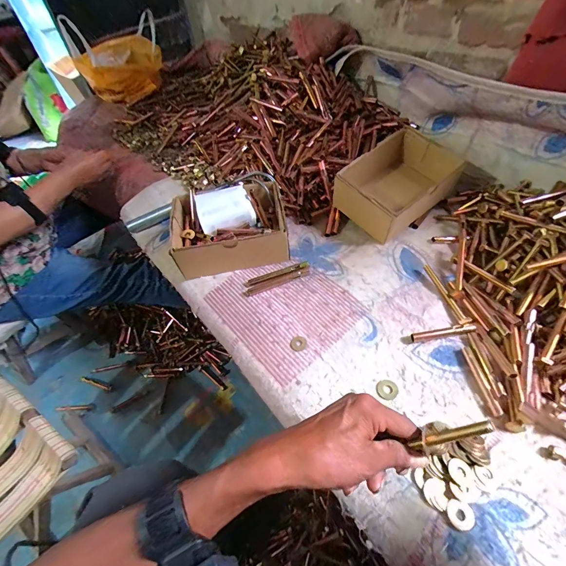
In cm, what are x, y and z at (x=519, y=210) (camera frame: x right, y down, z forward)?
(35.7, -10.9, 47.6)

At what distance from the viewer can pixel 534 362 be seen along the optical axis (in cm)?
37.9

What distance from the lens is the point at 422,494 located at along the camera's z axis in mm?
318

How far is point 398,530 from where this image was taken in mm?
305

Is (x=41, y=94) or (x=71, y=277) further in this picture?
(x=41, y=94)

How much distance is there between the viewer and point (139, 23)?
1.010 m

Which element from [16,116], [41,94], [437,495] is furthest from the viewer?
[16,116]

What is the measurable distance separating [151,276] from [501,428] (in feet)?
2.605

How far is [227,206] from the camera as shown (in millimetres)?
518

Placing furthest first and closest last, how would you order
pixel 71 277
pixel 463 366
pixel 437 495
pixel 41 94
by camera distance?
pixel 41 94
pixel 71 277
pixel 463 366
pixel 437 495

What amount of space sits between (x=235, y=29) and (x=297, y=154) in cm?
81.4

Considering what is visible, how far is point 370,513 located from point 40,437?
0.577 metres

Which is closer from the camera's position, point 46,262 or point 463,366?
point 463,366

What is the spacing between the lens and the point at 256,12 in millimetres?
1017

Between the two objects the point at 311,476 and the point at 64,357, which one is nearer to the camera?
the point at 311,476

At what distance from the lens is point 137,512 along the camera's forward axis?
0.258 metres

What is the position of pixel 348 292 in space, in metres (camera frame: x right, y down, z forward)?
(0.100, 0.015, 0.487)

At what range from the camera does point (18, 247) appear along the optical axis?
0.703 m

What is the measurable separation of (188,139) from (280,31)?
41.9 cm

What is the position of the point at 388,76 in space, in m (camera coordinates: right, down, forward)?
(0.236, -0.463, 0.708)

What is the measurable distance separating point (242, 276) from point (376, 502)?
1.147ft

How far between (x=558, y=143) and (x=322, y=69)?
50.0 centimetres

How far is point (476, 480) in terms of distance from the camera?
1.040 ft
